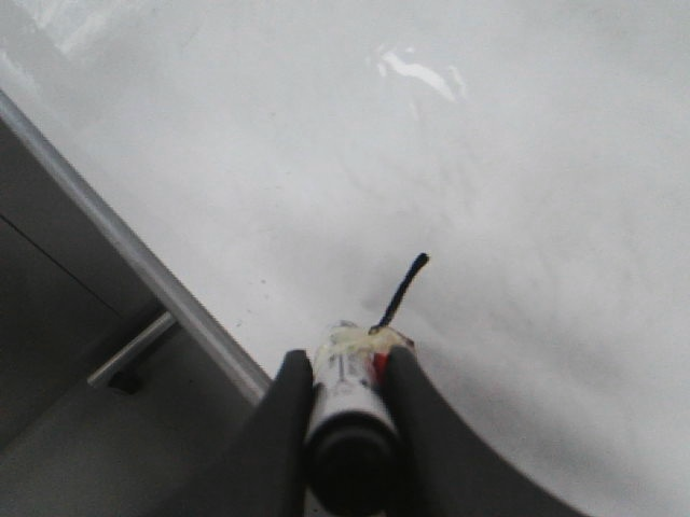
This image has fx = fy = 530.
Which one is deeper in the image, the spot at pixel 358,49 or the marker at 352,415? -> The spot at pixel 358,49.
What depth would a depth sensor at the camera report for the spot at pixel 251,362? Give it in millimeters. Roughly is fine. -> 267 millimeters.
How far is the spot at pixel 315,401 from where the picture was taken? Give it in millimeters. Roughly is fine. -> 92 millimeters.
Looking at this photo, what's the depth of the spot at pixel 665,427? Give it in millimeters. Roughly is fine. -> 157 millimeters.
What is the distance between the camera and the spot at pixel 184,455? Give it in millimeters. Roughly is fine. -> 1133 millimeters.
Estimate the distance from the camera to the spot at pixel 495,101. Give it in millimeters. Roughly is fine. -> 180 millimeters.
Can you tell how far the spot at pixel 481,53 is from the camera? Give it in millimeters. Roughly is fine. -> 181 millimeters.
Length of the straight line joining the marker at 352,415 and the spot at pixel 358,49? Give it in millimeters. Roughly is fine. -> 162 millimeters.
